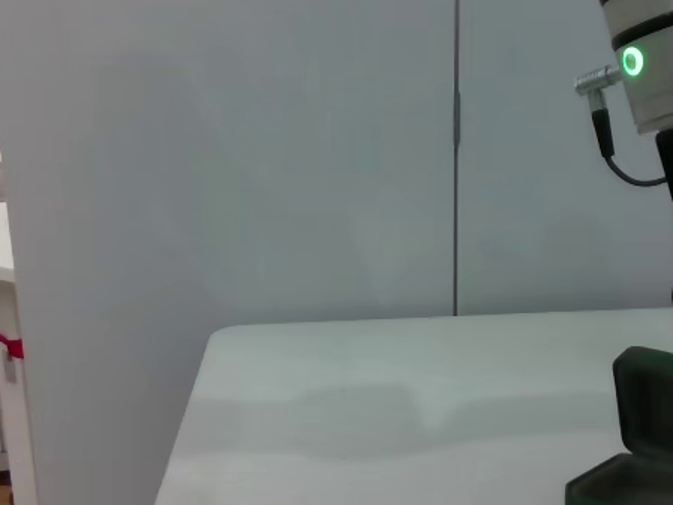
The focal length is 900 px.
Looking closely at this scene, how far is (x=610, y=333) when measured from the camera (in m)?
0.762

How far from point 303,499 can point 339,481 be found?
1.06 inches

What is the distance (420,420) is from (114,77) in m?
0.379

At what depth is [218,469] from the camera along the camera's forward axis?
20.78 inches

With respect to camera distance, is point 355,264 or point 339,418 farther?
point 355,264

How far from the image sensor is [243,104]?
2.500ft

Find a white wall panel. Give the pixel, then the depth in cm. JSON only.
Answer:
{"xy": [203, 110], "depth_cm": 76.1}

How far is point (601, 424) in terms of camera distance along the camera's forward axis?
0.581m

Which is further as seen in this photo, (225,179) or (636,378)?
(225,179)

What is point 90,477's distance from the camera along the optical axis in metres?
0.840

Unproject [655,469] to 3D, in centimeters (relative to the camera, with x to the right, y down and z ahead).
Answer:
(17.1, 11.6, 48.0)

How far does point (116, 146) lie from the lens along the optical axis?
2.510 feet

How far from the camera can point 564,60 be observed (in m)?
0.767

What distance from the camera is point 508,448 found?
549 millimetres

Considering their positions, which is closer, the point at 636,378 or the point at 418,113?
the point at 636,378

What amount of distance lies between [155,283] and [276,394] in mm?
212

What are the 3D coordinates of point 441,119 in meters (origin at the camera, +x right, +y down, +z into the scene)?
(0.090, -0.115, 0.774)

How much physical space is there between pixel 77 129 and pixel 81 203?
0.201 ft
